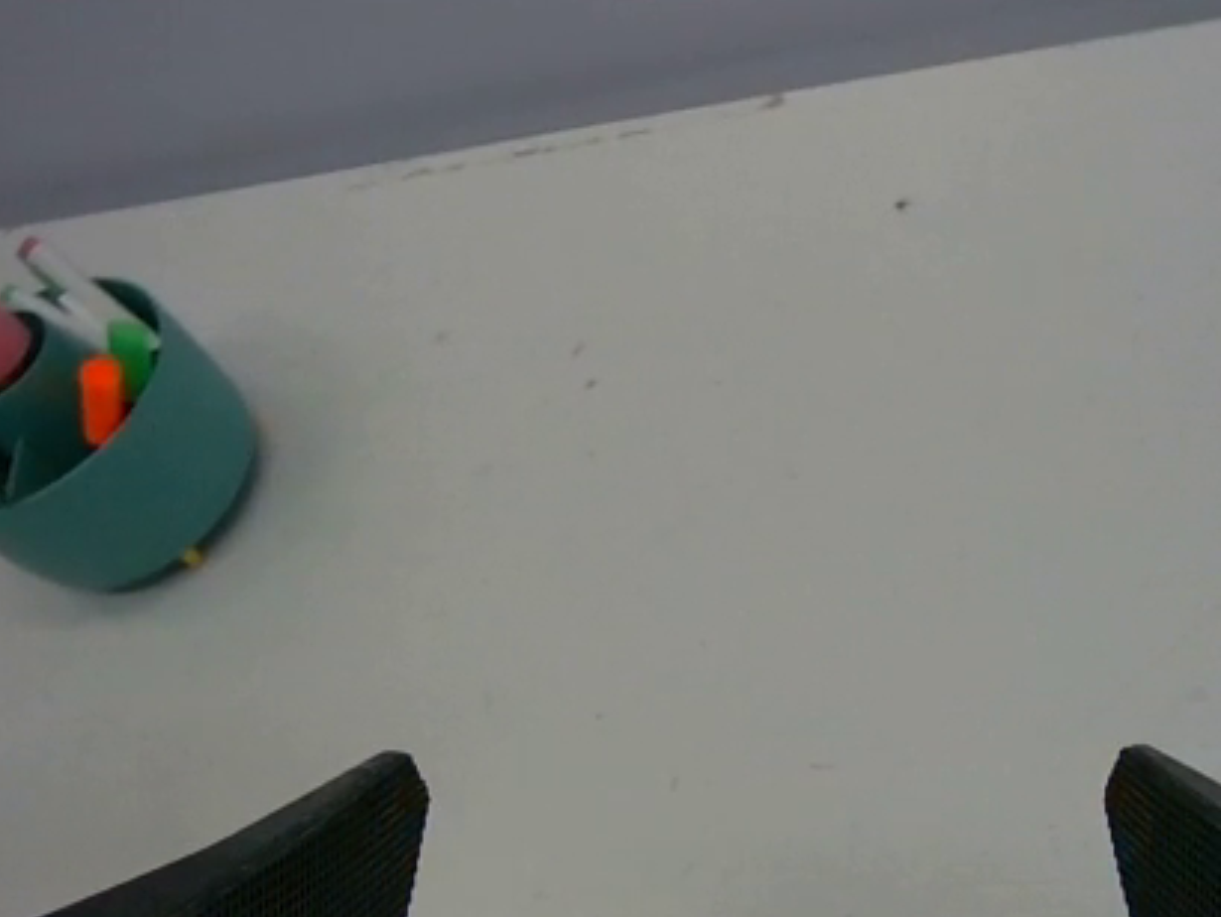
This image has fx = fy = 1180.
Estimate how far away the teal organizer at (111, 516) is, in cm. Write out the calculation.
Physical size ≈ 11.6 cm
Edges: (15, 380), (194, 559)
Apparent size = √((194 − 15)² + (559 − 380)²) = 253 px
Depth = focal length × physical size ÷ apparent size = 1180 × 11.6 ÷ 253 = 54.1 cm
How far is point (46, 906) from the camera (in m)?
0.54
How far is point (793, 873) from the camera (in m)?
0.46
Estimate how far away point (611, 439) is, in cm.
59.3
